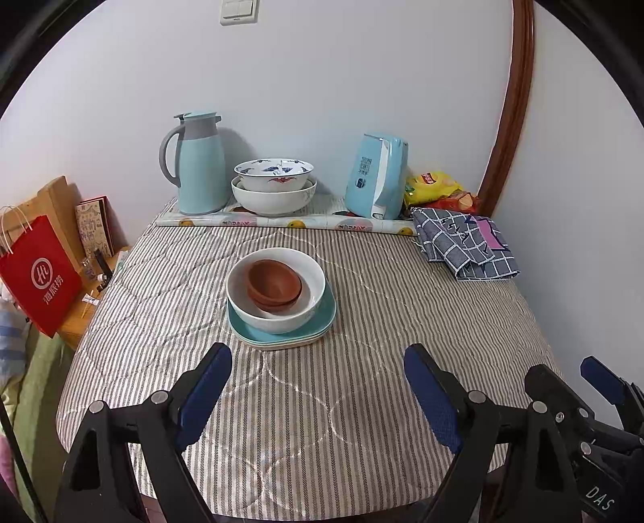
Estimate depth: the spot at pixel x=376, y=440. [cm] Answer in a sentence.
That's 23.5 cm.

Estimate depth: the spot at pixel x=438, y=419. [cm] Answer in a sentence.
That's 7.4 cm.

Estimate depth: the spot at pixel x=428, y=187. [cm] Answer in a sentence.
That's 57.8 cm.

